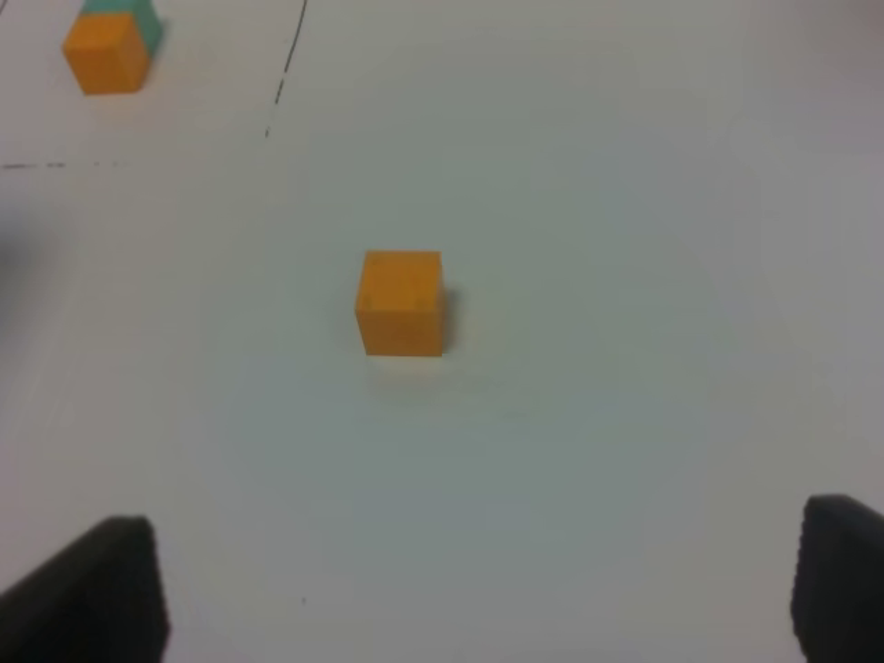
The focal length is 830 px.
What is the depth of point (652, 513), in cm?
37.4
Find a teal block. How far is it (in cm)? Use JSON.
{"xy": [148, 24], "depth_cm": 61.9}
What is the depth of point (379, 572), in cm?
36.6
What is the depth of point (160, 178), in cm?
54.5
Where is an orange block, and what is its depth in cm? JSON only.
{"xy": [401, 300], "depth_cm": 41.1}
